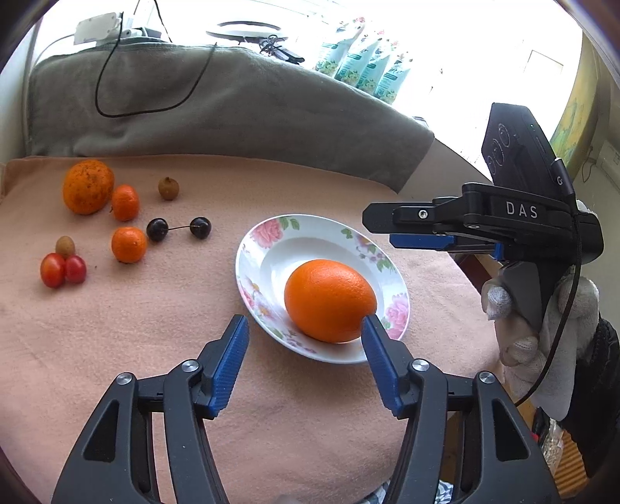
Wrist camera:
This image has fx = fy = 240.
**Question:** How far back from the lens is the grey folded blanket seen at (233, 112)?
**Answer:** I'd estimate 11.3 inches.

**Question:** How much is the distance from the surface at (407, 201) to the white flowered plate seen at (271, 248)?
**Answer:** Approximately 20.0 inches.

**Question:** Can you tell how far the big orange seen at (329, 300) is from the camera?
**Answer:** I'd say 6.4 inches.

